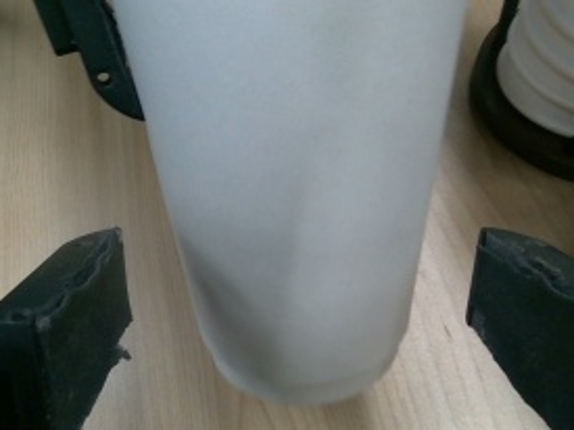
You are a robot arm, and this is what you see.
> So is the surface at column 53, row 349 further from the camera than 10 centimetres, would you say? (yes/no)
No.
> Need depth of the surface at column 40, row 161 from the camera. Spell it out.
Twenty-three centimetres.
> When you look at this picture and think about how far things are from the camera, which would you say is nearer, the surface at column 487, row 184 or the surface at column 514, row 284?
The surface at column 514, row 284.
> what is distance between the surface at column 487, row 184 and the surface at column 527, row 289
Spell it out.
Fourteen centimetres.
